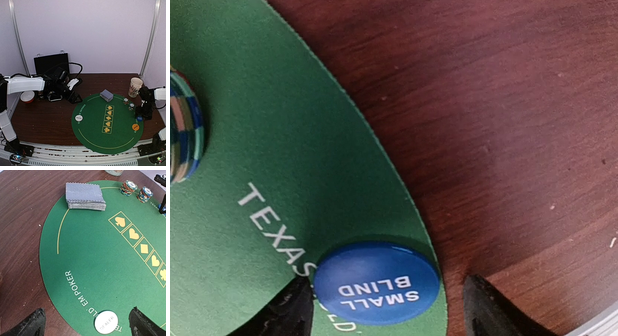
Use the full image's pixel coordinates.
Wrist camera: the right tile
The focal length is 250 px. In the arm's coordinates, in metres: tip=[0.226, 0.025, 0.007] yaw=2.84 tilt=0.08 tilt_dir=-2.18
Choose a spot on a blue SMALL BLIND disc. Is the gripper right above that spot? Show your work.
Blue SMALL BLIND disc: pixel (376, 282)
Spot straight below the gripper: (387, 290)
Offset right in the image ≈ -0.004 m
Offset up in the image ≈ 0.010 m
Image right, in the arm's axes = (cos(yaw), sin(yaw)) = (cos(2.84), sin(2.84)) = (-0.955, 0.297)
Image up, in the arm's axes = (-sin(yaw), cos(yaw)) = (-0.297, -0.955)
Move = offset right × image right + offset up × image up = -0.004 × (-0.955, 0.297) + 0.010 × (-0.297, -0.955) = (0.001, -0.011) m
New position = tip + move = (0.226, 0.025) + (0.001, -0.011) = (0.227, 0.014) m
Distance to move = √(0.001² + (-0.011)²) = 0.011 m
Lined up (within 0.02 m)? 0.011 < 0.02, so yes
